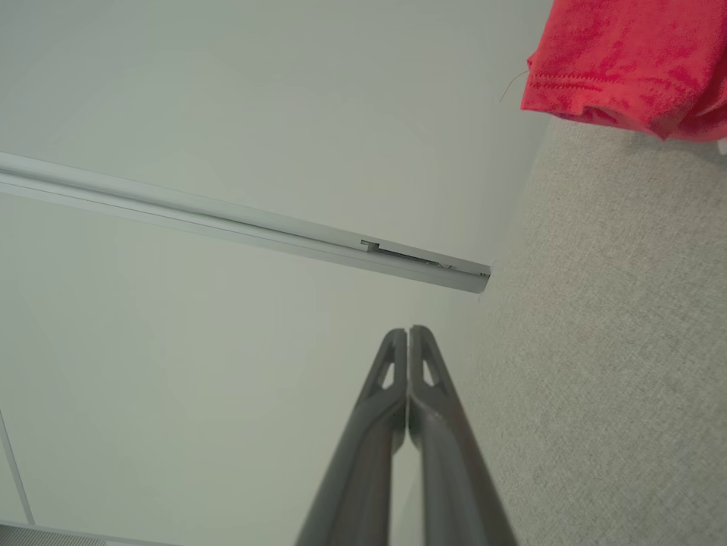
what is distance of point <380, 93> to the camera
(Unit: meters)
Roughly 0.614 m from the viewpoint.
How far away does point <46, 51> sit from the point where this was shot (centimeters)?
Approximately 64.5 cm.
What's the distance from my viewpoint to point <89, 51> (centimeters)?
About 64.0 cm from the camera.
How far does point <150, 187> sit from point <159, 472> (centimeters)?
68.6 cm
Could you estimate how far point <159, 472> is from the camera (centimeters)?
Looks like 92.3 cm.
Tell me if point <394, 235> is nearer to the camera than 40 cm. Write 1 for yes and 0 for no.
0
